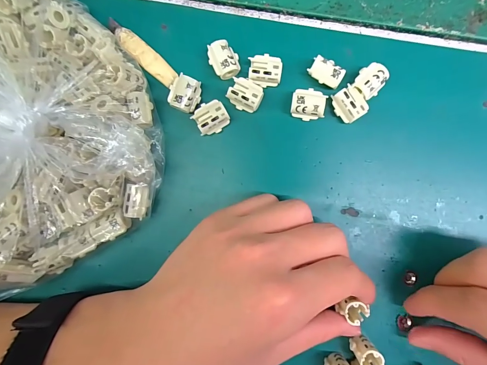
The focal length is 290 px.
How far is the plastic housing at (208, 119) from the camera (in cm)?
19.2
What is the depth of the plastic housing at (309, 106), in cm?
19.2
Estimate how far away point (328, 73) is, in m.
0.186
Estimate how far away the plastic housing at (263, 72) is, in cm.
19.3
